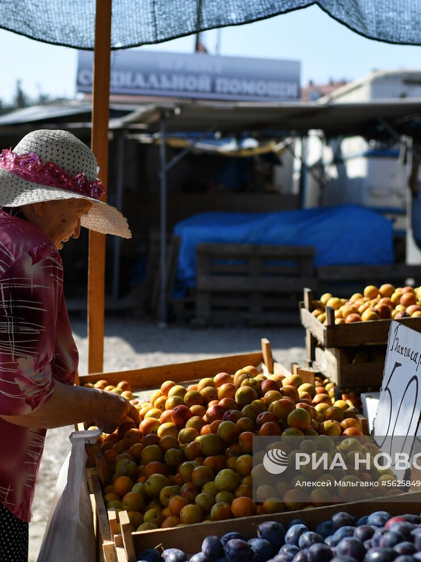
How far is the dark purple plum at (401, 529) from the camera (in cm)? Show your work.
Endpoints: (388, 527), (415, 527)
Physical size ≈ 5.9 cm
Size in the image = 415 - 388 = 27 px
Focal length ≈ 680 px
Depth = focal length × physical size / size in the image = 680 × 5.9 / 27 = 148.6 cm
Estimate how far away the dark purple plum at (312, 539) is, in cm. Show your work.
Endpoints: (298, 545), (322, 537)
Physical size ≈ 6.2 cm
Size in the image = √((322 - 298)² + (545 - 537)²) = 25 px
Depth = focal length × physical size / size in the image = 680 × 6.2 / 25 = 168.6 cm
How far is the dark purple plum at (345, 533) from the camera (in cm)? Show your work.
Endpoints: (333, 535), (356, 527)
Physical size ≈ 5.8 cm
Size in the image = √((356 - 333)² + (535 - 527)²) = 24 px
Depth = focal length × physical size / size in the image = 680 × 5.8 / 24 = 164.3 cm
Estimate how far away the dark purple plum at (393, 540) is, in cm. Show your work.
Endpoints: (380, 546), (400, 534)
Physical size ≈ 5.0 cm
Size in the image = √((400 - 380)² + (546 - 534)²) = 23 px
Depth = focal length × physical size / size in the image = 680 × 5.0 / 23 = 147.8 cm
